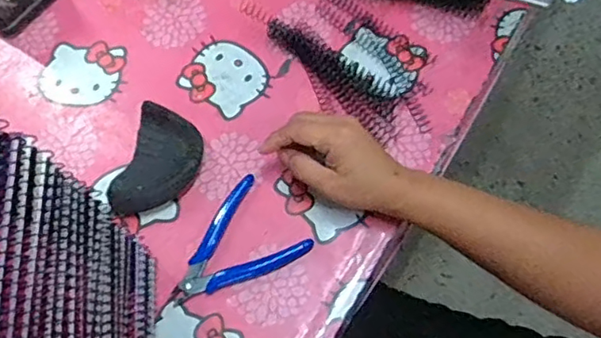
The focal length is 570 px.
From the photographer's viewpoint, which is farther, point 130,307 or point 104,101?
point 104,101

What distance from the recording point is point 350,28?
1.876 feet

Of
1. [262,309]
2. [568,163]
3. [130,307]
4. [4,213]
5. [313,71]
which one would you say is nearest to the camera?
[4,213]

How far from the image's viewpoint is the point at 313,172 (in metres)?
0.46

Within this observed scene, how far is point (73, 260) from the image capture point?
32.7cm

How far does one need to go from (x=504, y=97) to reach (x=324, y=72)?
107.4cm

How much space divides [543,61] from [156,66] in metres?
1.25

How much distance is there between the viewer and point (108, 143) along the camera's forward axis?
1.769ft

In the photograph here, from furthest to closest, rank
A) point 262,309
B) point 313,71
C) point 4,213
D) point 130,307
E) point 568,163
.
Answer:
point 568,163
point 313,71
point 262,309
point 130,307
point 4,213

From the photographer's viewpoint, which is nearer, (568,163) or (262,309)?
(262,309)

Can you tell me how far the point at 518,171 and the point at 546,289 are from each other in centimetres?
104.0

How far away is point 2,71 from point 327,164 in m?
0.35

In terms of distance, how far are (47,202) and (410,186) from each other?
27.5 centimetres

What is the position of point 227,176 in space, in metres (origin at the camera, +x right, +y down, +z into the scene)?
(-0.067, 0.007, 0.522)

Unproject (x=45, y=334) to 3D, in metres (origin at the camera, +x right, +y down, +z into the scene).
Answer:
(-0.129, 0.084, 0.290)

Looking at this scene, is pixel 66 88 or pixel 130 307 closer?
pixel 130 307

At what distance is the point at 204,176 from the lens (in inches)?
20.56

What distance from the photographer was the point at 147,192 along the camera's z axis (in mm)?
510

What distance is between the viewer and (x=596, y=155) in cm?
141.8

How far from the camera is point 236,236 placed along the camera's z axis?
49.9cm

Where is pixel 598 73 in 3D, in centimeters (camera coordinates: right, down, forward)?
(78.2, -25.1, 150.2)

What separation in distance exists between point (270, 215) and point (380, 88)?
161 mm

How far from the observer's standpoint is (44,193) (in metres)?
0.30
